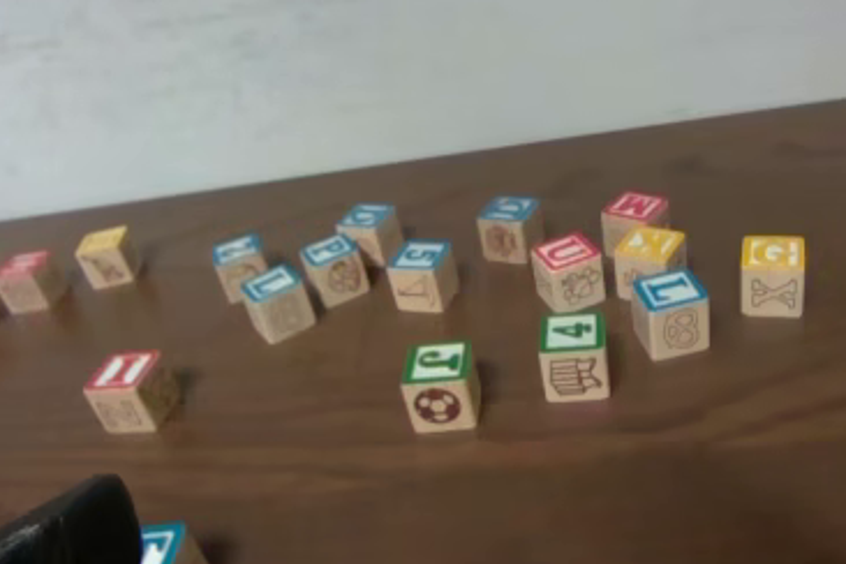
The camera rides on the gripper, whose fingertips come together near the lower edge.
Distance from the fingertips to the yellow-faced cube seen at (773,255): 12.6 inches.
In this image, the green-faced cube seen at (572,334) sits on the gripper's right.
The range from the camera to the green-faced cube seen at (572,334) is 13.7 inches.
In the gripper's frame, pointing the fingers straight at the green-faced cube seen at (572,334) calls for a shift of 1.2 inches to the right and 4.1 inches down.
